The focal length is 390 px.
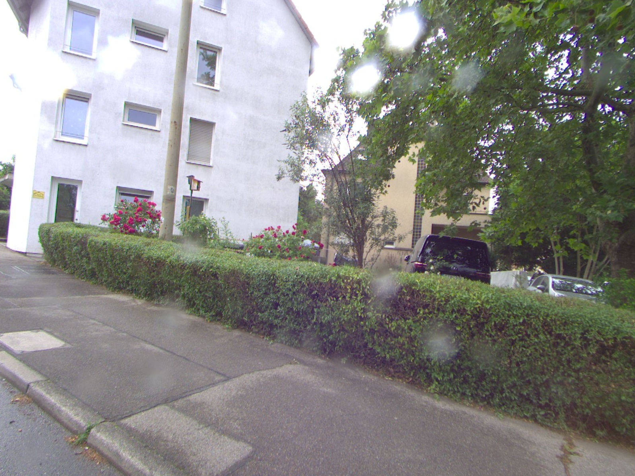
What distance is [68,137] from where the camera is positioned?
41.8 ft

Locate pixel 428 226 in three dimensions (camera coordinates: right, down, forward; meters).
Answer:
(7.37, -0.74, 26.23)

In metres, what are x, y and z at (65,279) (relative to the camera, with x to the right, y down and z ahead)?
(-5.57, 0.88, 8.51)

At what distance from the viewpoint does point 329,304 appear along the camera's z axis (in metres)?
4.60

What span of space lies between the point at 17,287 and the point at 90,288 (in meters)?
1.18

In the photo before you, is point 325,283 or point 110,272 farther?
point 110,272

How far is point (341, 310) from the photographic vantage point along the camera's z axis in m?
4.55

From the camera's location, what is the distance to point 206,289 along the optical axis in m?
5.92

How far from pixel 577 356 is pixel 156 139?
1345 centimetres

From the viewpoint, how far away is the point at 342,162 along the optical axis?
22.8ft

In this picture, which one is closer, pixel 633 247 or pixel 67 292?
pixel 67 292

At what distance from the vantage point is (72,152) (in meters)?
12.4

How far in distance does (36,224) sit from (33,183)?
4.03 feet

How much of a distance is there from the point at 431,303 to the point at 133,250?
17.9ft

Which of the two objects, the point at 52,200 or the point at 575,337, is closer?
the point at 575,337

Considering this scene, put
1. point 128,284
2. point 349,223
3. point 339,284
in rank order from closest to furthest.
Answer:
point 339,284 → point 349,223 → point 128,284

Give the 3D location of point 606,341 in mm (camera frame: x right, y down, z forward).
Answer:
(2307, 795, 3150)

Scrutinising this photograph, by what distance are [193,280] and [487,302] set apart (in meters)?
4.28

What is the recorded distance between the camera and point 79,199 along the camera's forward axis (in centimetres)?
1272

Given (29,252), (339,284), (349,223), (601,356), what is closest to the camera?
(601,356)

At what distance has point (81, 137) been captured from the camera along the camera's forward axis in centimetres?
1272

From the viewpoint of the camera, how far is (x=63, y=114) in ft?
41.4

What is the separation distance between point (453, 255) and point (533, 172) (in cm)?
318
